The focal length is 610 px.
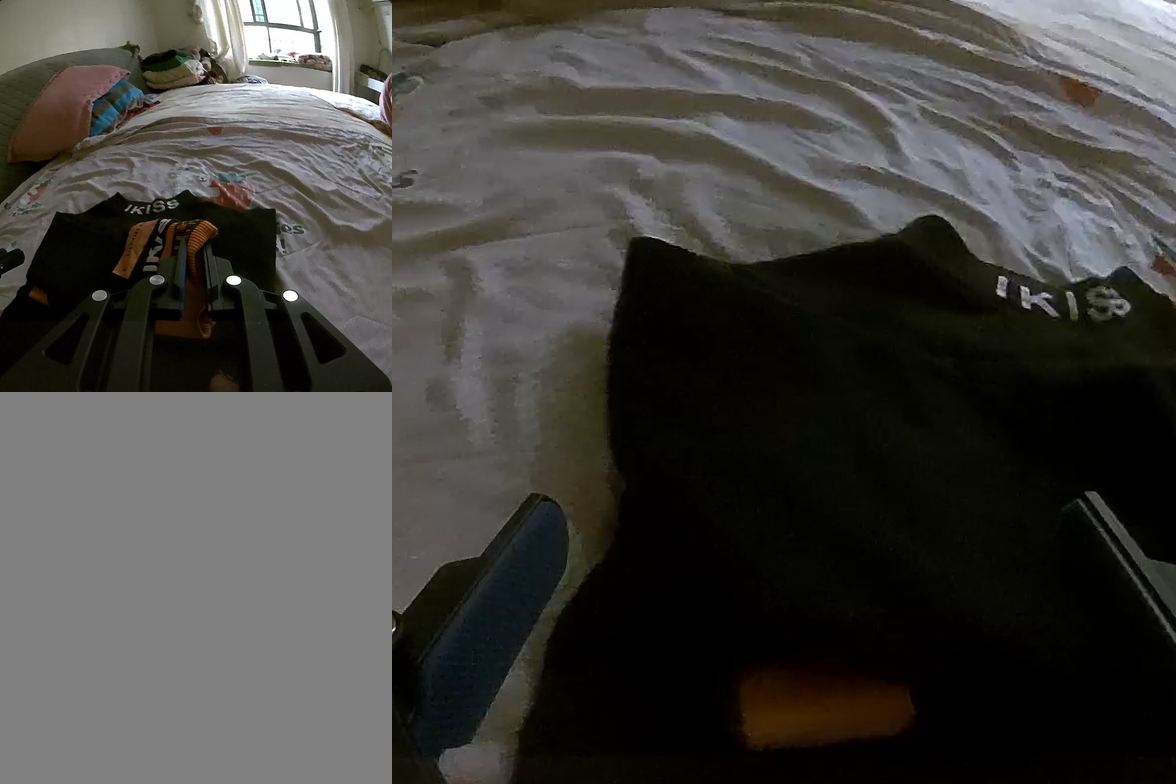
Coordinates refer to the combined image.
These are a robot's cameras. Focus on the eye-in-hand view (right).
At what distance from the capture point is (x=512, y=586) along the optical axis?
92mm

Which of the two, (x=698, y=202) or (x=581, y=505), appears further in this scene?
(x=698, y=202)

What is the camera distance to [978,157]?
0.370 meters

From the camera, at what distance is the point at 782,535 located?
0.177 meters

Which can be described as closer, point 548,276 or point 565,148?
point 548,276

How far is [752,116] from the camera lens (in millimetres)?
347

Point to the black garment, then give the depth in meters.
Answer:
(859, 437), 0.207 meters

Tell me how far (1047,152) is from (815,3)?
0.240m

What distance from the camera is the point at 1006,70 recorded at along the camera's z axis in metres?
0.447

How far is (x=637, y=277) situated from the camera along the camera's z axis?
22.7cm

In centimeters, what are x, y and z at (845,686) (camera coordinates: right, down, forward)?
(1.6, 8.1, 15.2)

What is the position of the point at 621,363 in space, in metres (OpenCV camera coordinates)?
(-0.057, -0.009, 0.208)

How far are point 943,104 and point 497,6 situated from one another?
15.09 inches

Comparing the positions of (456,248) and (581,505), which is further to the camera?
(456,248)

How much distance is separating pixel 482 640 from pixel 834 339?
17.8 centimetres

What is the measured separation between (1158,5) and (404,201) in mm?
1575

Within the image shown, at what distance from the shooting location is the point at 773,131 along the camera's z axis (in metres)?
0.339

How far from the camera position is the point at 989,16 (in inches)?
19.91
